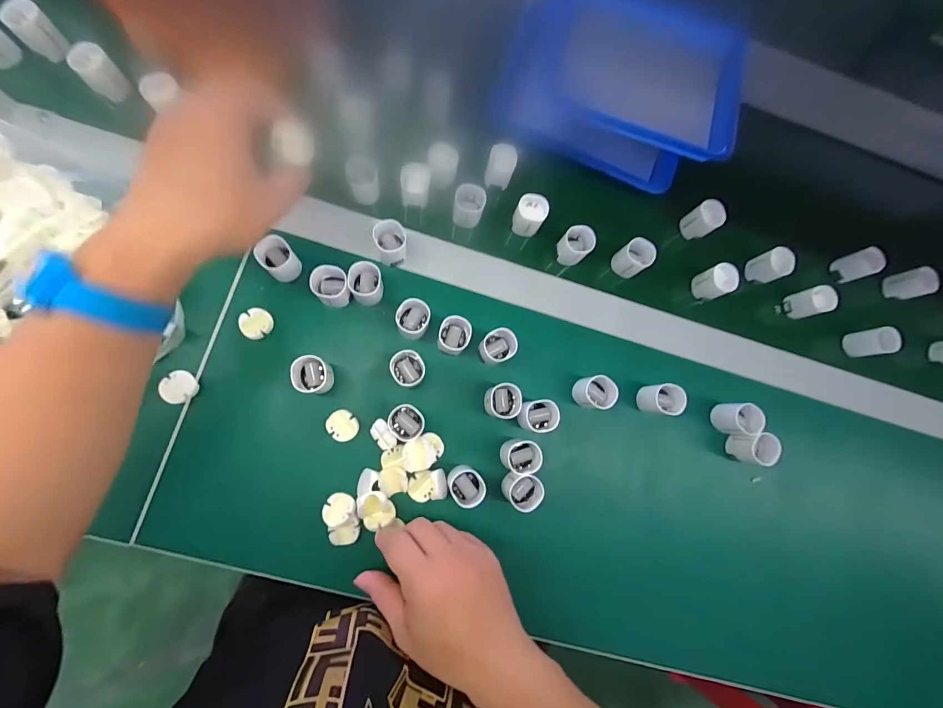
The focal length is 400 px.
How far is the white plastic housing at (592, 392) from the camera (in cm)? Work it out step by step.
Edge pixels: (571, 392), (619, 392)
Physical span: about 4.5 cm
Span in the image = 619 - 571 = 48 px
Depth = focal length * physical span / span in the image = 400 * 4.5 / 48 = 37.5 cm
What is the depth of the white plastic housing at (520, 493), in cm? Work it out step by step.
Edge pixels: (501, 491), (545, 491)
Physical span: about 3.9 cm
Span in the image = 545 - 501 = 44 px
Depth = focal length * physical span / span in the image = 400 * 3.9 / 44 = 35.5 cm
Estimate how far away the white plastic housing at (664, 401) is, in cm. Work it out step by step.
Edge pixels: (636, 393), (687, 402)
Physical span: about 5.1 cm
Span in the image = sqrt((687 - 636)^2 + (402 - 393)^2) = 52 px
Depth = focal length * physical span / span in the image = 400 * 5.1 / 52 = 39.2 cm
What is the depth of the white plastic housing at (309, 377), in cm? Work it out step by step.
Edge pixels: (289, 374), (333, 374)
Physical span: about 3.9 cm
Span in the image = 333 - 289 = 44 px
Depth = focal length * physical span / span in the image = 400 * 3.9 / 44 = 35.5 cm
